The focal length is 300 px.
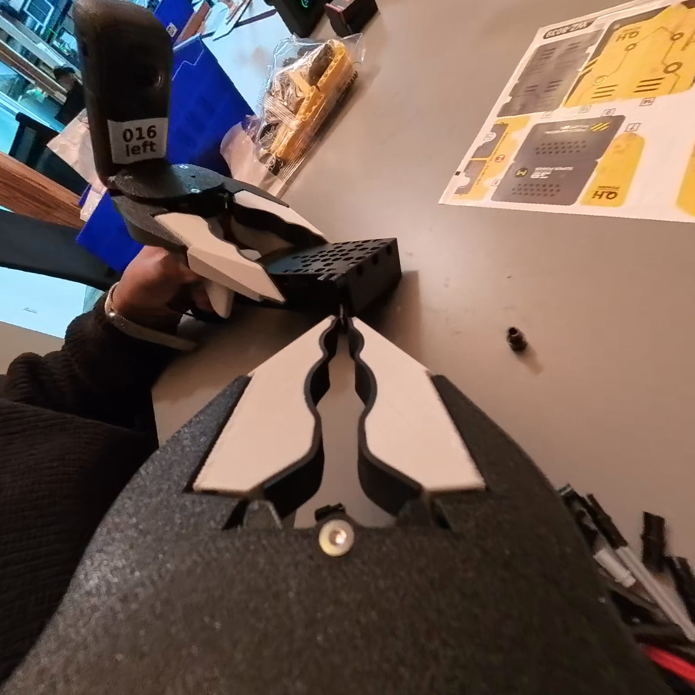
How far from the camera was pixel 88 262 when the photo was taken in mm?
1031

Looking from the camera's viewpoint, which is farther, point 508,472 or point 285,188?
point 285,188

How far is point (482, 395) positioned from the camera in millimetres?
142

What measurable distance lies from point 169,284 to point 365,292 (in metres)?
0.176

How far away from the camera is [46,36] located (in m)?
4.273

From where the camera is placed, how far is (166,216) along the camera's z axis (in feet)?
0.621

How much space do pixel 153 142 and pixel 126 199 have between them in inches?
2.17

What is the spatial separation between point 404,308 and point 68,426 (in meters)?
0.309

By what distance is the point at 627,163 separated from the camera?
13.9 cm

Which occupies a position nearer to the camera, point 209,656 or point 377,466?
point 209,656

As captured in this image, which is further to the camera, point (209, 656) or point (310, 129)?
point (310, 129)

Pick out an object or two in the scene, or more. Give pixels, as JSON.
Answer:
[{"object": "small black pin", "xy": [342, 312]}]

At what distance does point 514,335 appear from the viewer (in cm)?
13.0

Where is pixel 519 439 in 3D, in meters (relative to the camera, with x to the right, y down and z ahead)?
(0.073, 0.039, 0.127)

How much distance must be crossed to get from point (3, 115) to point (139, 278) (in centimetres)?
686.9

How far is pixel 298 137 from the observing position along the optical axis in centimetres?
31.0

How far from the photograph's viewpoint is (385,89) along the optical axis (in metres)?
0.275

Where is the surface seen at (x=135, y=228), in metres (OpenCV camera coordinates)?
(-0.127, -0.072, 0.179)
